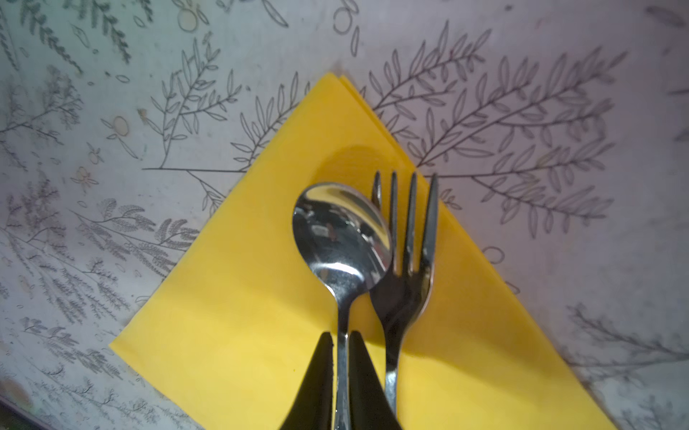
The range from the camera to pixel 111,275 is 142 millimetres.
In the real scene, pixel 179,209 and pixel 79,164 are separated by 62 millimetres, point to point.
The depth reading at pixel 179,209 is 111 millimetres.
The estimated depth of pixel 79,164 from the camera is 121 millimetres.
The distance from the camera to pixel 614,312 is 74 millimetres.
